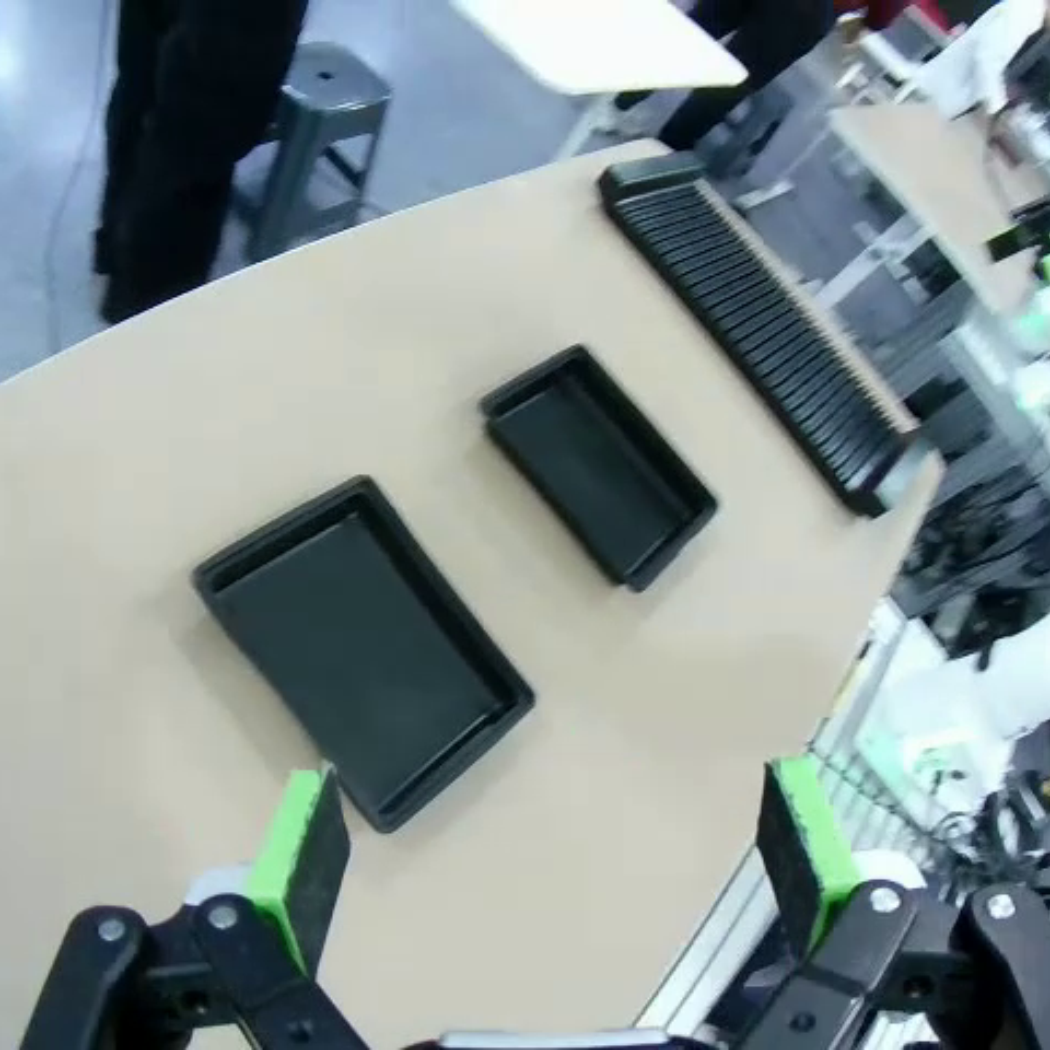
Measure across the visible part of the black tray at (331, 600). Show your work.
True size ≈ 18.8 cm
Edge pixels: (273, 521), (461, 771)
Size in pixels = √((461 - 273)² + (771 - 521)²) = 313 px
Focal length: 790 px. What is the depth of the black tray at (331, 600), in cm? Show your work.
Distance from the camera = focal length × true size / size in pixels = 790 × 18.8 / 313 = 47.5 cm
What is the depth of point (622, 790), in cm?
53.8
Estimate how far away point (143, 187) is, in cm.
110.2
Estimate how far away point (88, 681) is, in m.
0.39
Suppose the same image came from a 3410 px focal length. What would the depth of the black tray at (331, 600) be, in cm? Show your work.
Distance from the camera = focal length × true size / size in pixels = 3410 × 18.8 / 313 = 204.8 cm
